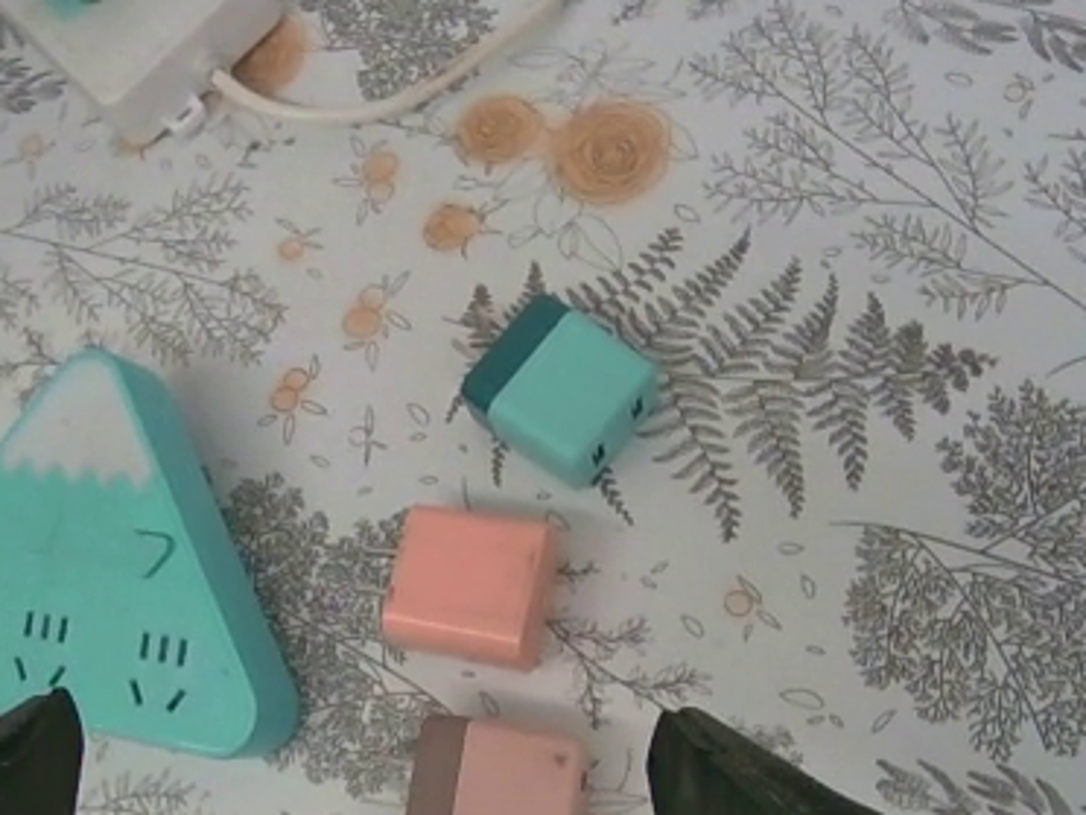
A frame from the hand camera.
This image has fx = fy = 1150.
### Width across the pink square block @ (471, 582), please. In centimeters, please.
roughly 4.4 centimeters

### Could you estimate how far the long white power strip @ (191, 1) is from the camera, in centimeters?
roughly 41.7 centimeters

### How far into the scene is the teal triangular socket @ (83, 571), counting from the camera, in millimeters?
roughly 350 millimeters

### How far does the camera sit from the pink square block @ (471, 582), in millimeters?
roughly 324 millimeters

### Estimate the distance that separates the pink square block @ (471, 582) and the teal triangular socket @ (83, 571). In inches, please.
roughly 4.7 inches

